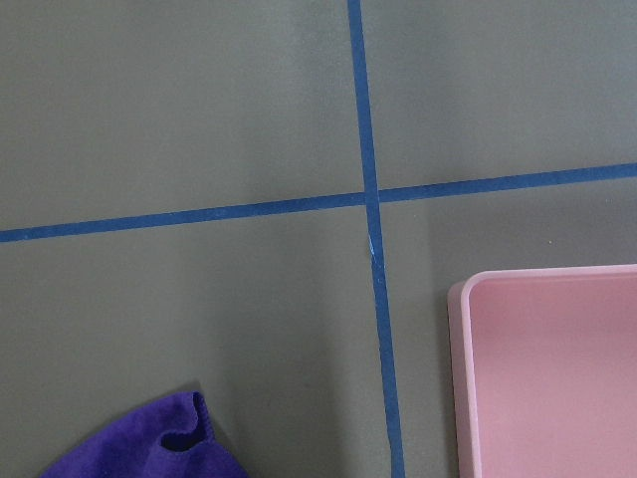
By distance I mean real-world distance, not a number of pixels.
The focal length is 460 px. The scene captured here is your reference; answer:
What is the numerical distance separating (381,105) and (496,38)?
3.95 inches

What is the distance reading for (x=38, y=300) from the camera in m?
0.383

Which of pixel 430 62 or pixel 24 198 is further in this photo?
pixel 24 198

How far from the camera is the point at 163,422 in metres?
0.358

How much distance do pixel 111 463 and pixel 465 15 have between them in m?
0.442

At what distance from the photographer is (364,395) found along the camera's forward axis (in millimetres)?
349

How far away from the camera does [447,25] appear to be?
35.8 centimetres

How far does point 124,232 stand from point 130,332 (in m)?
0.081

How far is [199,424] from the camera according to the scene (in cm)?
35.7

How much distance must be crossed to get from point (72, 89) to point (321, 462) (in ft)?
1.203

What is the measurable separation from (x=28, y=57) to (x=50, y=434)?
32.0cm

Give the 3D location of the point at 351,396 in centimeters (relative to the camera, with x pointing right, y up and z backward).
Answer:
(2.4, -12.1, -35.0)

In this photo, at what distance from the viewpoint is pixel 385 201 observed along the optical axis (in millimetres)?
355

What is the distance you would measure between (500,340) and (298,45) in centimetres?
27.5

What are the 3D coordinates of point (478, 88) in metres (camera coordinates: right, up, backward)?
(0.121, 0.114, -0.352)

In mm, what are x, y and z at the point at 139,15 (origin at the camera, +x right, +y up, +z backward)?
(-151, 187, -386)

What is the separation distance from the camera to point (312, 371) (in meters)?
0.355

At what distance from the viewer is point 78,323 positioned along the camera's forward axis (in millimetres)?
378

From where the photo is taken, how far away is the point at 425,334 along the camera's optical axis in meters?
0.346

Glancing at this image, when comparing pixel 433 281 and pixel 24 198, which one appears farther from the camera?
pixel 24 198

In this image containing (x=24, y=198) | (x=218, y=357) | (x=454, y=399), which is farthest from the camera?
(x=24, y=198)

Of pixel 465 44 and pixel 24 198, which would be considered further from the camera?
pixel 24 198

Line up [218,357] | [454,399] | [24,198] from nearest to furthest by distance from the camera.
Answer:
[454,399], [218,357], [24,198]
